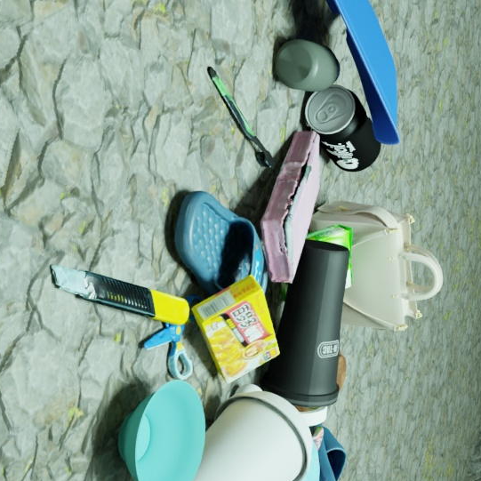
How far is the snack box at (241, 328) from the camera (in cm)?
92.0
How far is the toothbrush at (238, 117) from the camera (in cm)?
93.2
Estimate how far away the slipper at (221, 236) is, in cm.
90.6
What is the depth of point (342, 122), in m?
1.119
